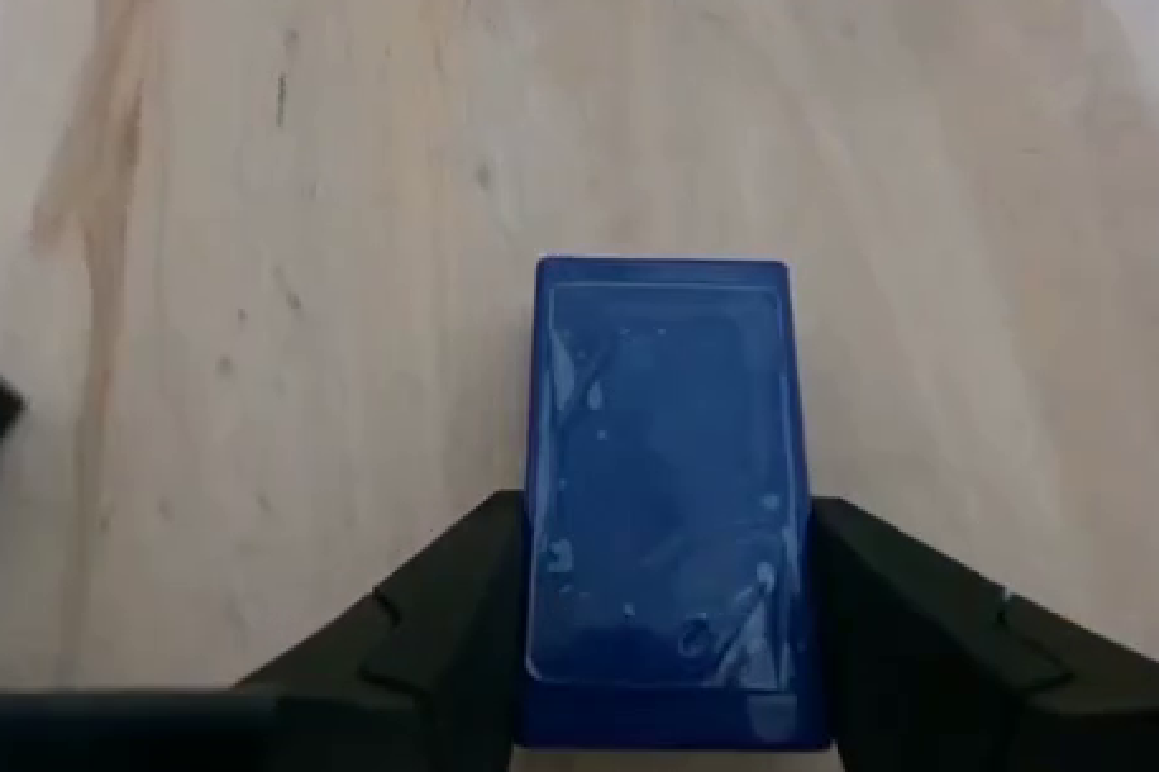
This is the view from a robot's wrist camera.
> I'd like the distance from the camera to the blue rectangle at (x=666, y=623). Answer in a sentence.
From where the picture was taken, the blue rectangle at (x=666, y=623) is about 0.088 meters away.
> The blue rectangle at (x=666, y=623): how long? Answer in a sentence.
The physical length of the blue rectangle at (x=666, y=623) comes to roughly 0.057 meters.
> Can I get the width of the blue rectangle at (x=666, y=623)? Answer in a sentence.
The span of the blue rectangle at (x=666, y=623) from edge to edge is 0.032 meters.
